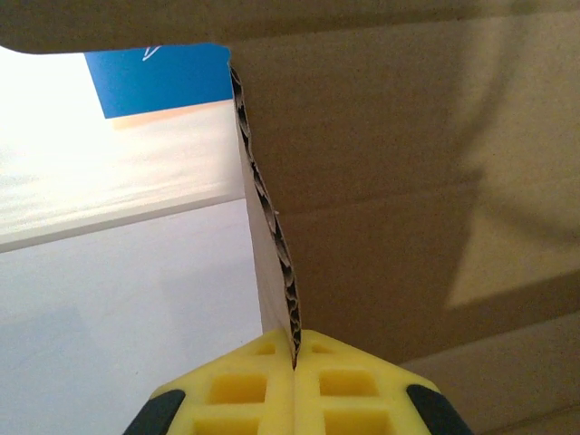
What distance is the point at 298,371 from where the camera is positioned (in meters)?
0.069

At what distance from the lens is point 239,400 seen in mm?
70

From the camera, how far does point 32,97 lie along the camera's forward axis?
1.311 ft

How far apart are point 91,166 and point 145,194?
0.073 meters

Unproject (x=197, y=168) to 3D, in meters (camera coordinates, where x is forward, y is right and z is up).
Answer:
(0.493, -0.129, 0.068)

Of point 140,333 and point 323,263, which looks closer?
point 323,263

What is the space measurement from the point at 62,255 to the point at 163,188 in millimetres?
147

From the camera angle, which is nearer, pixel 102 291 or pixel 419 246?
pixel 419 246

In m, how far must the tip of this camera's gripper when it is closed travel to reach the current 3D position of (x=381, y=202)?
0.057

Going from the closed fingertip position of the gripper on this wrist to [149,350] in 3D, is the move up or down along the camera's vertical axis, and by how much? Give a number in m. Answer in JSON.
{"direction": "down", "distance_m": 0.067}

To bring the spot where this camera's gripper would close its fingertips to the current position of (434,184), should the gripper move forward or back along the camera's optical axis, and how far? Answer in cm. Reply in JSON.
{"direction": "forward", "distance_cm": 3.3}

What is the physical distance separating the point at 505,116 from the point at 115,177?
0.456 metres

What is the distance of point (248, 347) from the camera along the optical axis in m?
0.081

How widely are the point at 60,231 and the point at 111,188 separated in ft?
0.288

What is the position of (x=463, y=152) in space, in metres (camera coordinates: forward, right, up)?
(0.124, 0.061, 0.022)

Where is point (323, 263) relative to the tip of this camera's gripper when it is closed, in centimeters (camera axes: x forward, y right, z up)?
(3.1, 1.0, 1.9)

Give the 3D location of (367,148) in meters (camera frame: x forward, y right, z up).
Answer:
(0.109, 0.024, 0.021)

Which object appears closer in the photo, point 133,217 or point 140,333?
point 140,333

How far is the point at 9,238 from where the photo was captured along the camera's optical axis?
45.1 cm

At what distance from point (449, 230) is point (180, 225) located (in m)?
0.365

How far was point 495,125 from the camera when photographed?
0.123 m

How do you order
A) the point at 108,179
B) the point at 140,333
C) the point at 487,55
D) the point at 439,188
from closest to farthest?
the point at 487,55 → the point at 439,188 → the point at 140,333 → the point at 108,179

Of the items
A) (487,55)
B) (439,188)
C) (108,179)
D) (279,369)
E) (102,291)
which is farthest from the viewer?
(108,179)

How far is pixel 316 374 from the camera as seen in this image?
0.068 meters

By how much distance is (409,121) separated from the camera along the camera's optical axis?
110 mm

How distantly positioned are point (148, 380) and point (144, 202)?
0.968ft

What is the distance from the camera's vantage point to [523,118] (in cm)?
12.5
